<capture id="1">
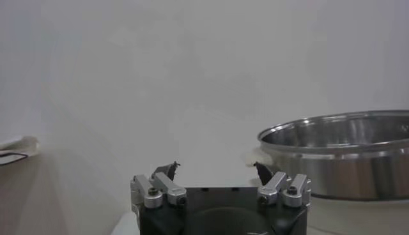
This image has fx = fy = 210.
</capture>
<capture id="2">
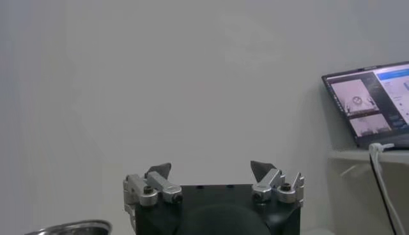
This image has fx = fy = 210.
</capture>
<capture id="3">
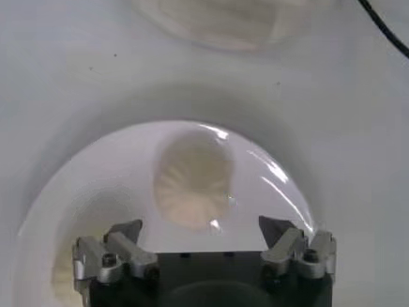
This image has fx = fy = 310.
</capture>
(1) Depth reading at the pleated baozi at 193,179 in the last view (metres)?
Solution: approx. 0.292 metres
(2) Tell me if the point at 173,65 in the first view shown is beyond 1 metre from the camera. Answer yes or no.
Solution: no
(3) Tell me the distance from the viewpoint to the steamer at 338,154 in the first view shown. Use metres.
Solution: approx. 0.285 metres
